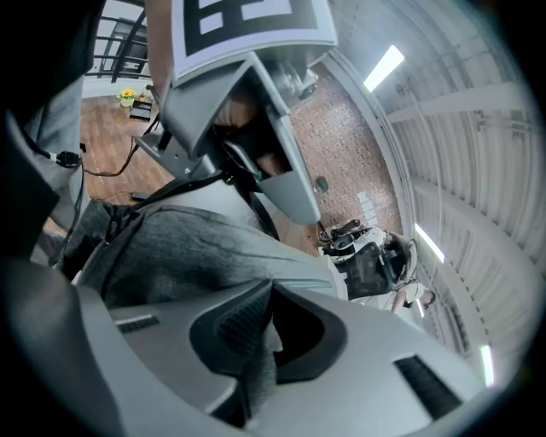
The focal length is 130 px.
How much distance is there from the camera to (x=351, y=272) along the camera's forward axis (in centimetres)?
102.6

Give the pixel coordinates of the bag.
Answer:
[197,248]

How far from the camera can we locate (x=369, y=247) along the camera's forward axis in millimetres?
1023

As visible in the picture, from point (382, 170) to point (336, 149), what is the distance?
1270mm

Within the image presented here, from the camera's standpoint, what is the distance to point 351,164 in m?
2.69

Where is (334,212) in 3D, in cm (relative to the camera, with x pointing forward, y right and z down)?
(343.2, 179.4, -5.5)

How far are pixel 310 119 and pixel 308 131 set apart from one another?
1.000ft

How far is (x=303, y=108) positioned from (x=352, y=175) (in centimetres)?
198.5

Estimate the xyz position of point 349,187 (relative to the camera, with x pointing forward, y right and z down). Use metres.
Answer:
(2.968, 1.992, -0.706)

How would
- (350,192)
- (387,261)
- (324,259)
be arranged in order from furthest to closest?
(350,192), (387,261), (324,259)

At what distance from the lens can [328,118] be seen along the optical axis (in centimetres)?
237.9

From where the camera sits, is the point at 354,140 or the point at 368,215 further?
the point at 368,215

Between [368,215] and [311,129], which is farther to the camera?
[368,215]

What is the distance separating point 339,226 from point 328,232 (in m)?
0.35

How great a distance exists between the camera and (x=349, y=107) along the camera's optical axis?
2.09 metres

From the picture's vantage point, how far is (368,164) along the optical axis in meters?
2.54

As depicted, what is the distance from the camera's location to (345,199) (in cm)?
313.5

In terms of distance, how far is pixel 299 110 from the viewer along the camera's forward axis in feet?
8.14
